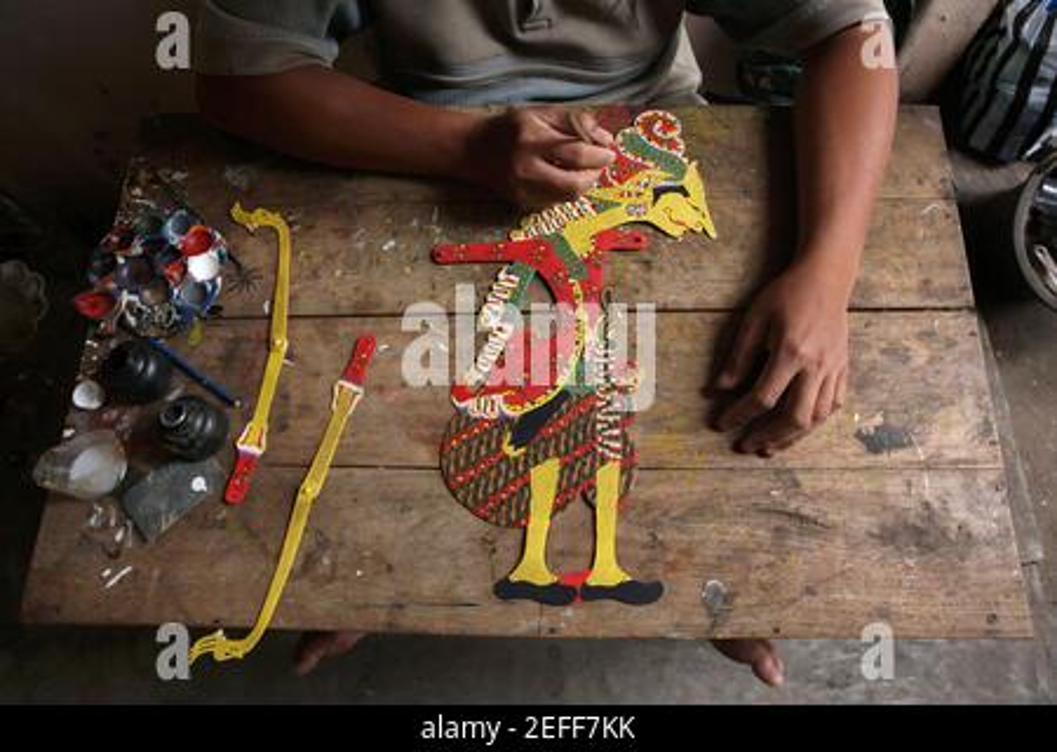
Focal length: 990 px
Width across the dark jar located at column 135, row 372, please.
6.8 cm.
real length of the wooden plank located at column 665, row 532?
93.2 cm.
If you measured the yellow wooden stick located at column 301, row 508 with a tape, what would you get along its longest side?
35.2 cm.
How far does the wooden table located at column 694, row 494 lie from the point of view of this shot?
95.3 cm.
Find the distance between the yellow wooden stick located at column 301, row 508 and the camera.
96.3 cm.
